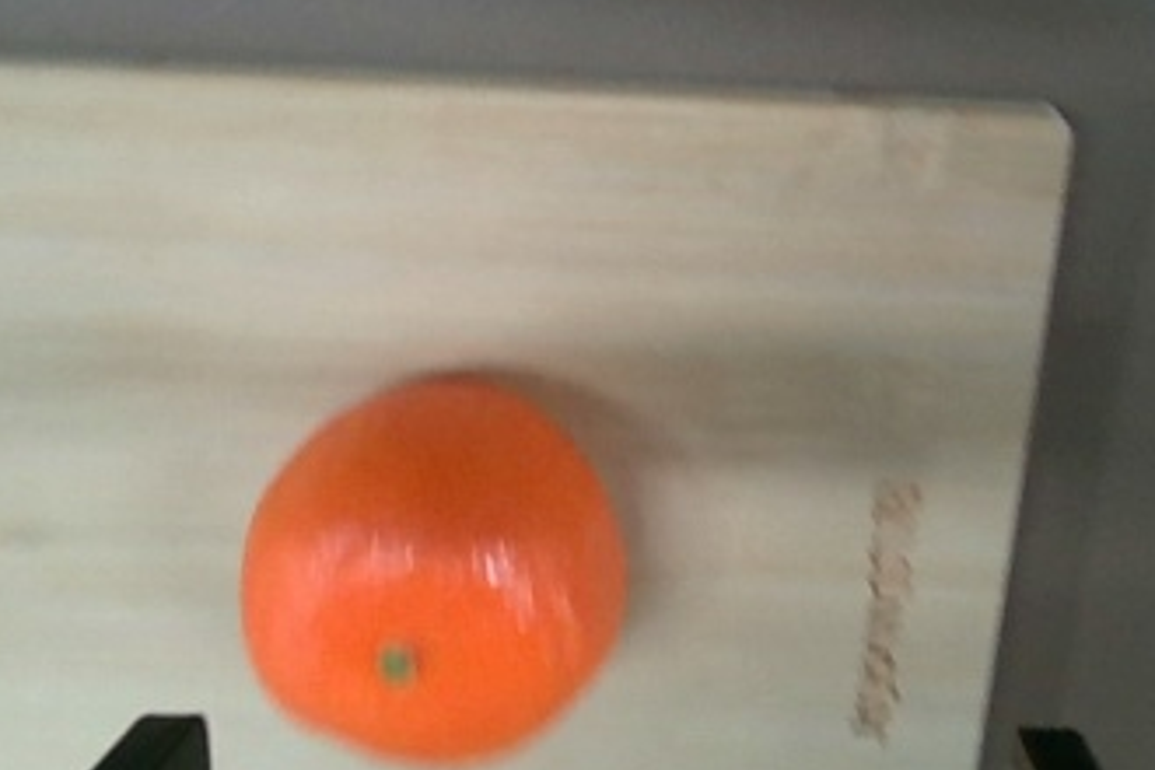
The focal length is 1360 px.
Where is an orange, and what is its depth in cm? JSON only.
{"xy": [432, 554], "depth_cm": 24.5}
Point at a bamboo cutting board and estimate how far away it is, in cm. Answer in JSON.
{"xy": [92, 288], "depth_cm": 28.2}
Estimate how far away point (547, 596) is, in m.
0.252
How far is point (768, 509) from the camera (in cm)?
30.2
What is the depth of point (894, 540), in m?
0.305
